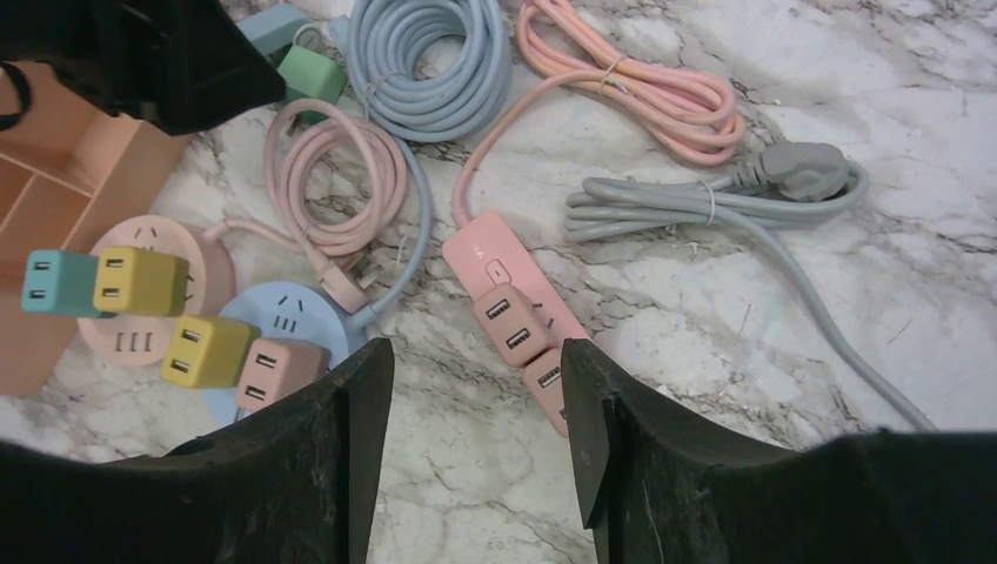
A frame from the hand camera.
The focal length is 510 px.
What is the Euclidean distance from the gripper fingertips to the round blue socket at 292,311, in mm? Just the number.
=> 220
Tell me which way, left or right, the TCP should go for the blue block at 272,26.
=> left
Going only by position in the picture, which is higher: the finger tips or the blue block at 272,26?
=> the blue block at 272,26
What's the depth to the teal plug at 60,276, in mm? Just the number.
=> 312
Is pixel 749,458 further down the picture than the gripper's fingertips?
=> yes
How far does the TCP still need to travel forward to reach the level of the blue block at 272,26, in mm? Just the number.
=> 284
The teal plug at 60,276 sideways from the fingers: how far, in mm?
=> left by 266
